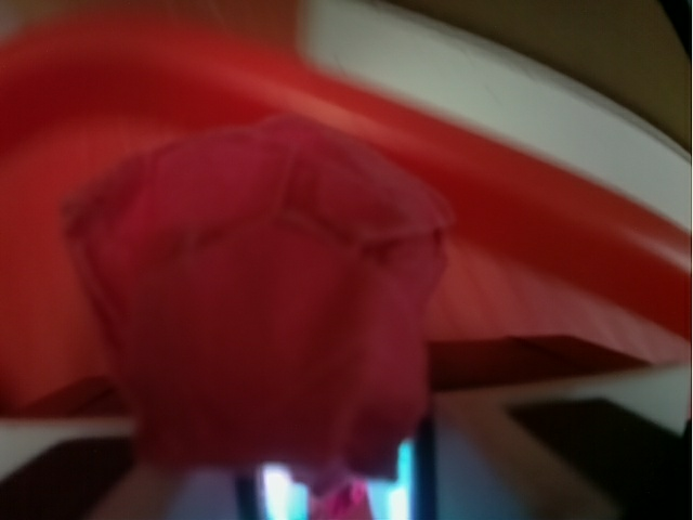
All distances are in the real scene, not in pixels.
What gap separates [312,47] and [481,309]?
0.291 ft

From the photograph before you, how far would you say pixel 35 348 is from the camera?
0.078 metres

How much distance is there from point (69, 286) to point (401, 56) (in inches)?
4.36

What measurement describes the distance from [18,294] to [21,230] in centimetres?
1.6

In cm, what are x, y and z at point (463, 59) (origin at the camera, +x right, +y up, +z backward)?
(4.2, 6.4, -10.8)

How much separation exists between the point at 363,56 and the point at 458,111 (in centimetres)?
3.3

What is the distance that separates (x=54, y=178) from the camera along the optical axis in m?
0.084

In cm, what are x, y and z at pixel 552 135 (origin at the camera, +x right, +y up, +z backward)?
(6.9, 4.0, -10.6)

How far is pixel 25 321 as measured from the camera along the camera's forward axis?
7.9 cm

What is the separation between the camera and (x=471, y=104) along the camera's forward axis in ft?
0.347

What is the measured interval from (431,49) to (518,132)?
3.7cm

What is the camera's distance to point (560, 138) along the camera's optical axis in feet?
0.349

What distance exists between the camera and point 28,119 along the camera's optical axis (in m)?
0.084

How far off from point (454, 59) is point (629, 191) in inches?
2.74

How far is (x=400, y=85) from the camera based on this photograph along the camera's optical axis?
10.5 centimetres

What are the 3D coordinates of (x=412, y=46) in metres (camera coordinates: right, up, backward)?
(0.026, 0.068, -0.107)

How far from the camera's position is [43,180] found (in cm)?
8.4

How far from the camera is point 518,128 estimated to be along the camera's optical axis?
106mm
